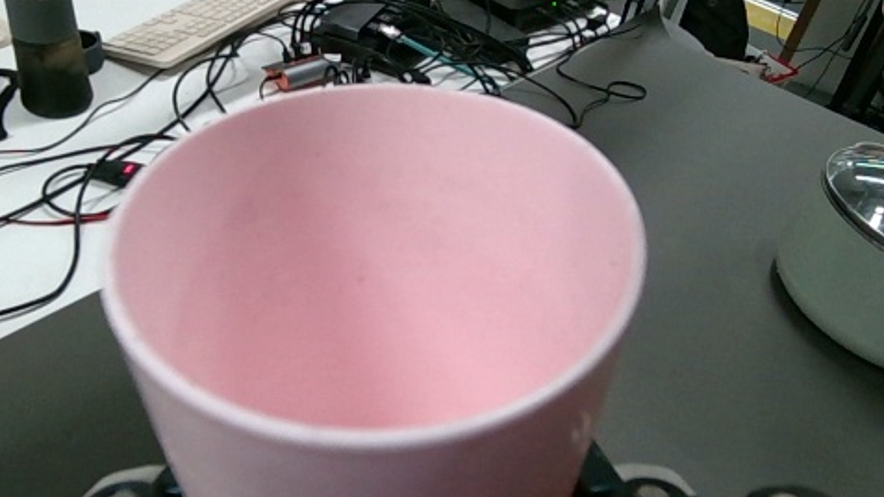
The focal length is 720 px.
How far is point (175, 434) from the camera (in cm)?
8.3
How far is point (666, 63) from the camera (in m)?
1.235
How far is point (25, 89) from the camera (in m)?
0.855
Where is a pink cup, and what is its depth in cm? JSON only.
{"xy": [373, 288], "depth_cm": 14.2}
